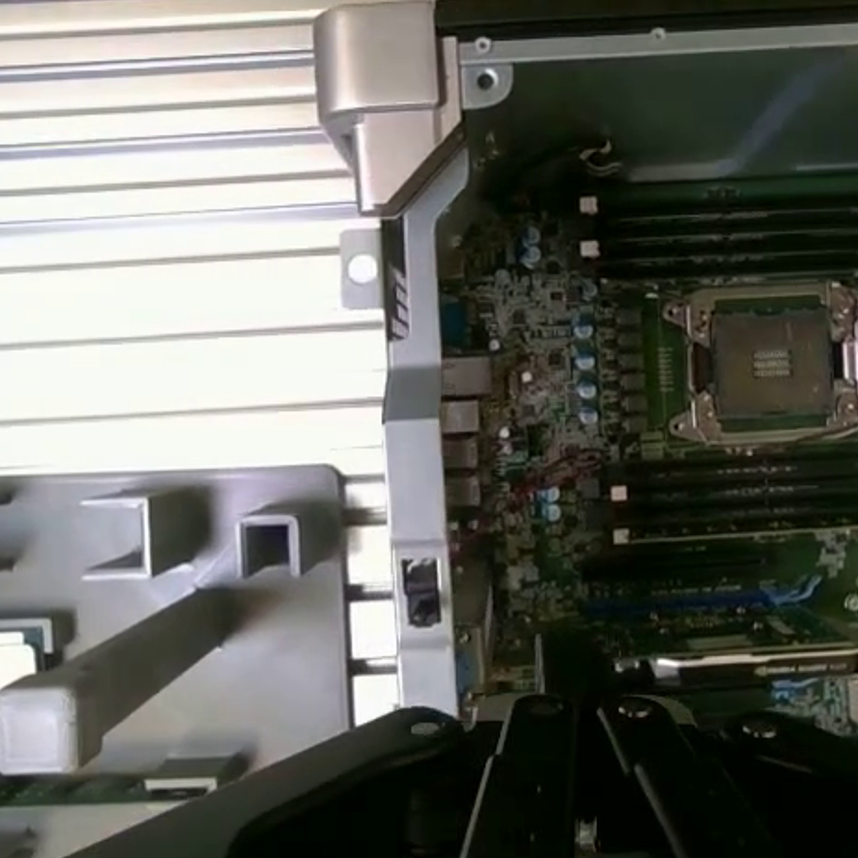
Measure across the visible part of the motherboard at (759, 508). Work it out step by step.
Actual span ≈ 25.4 cm
Edge pixels: (752, 181), (764, 698)
Span in pixels = √((764 − 752)² + (698 − 181)²) = 517 px
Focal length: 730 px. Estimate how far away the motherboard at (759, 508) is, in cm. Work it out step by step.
Distance = focal length × actual span ÷ span in pixels = 730 × 25.4 ÷ 517 = 35.9 cm
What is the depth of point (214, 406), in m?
0.378
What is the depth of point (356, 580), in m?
0.381
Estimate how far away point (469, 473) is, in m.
0.344
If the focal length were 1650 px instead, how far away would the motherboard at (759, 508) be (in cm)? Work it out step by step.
Distance = focal length × actual span ÷ span in pixels = 1650 × 25.4 ÷ 517 = 81.1 cm
